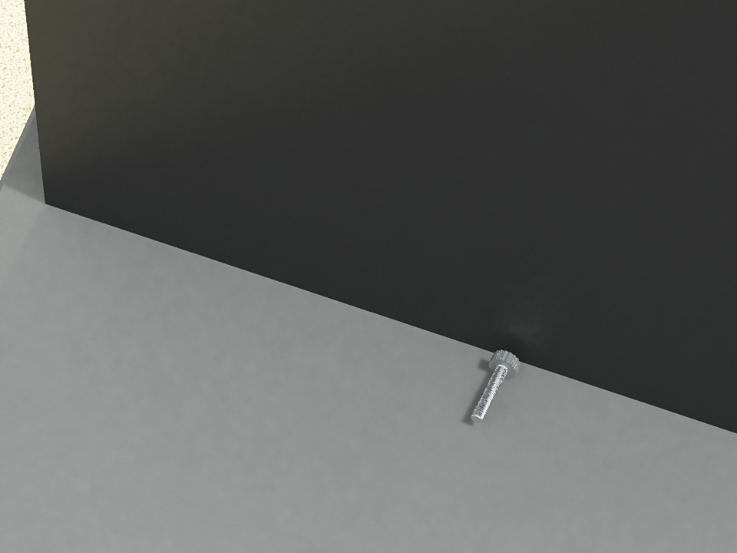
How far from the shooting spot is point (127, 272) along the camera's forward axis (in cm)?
75.3

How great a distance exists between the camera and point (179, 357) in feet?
2.42

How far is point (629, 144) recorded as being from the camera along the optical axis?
663mm

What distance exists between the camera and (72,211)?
2.506 ft

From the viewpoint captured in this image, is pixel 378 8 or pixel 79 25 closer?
pixel 378 8

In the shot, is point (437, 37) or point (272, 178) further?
point (272, 178)

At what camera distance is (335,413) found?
72.9 cm

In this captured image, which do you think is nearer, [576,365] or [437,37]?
[437,37]

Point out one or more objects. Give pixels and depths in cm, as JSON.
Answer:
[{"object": "bolt", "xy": [500, 370], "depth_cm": 73.1}]

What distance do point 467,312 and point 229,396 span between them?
0.197ft

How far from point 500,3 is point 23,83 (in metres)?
0.99

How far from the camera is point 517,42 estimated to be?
2.139ft

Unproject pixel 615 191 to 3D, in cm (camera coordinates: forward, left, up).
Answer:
(67.7, -5.5, 1.9)

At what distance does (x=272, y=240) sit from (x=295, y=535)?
3.00 inches

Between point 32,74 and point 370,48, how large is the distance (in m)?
0.10

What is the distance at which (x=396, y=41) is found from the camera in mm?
667

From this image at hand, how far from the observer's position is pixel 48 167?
75.3 cm

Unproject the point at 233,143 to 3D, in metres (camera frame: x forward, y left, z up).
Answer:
(0.717, 0.032, 0.031)
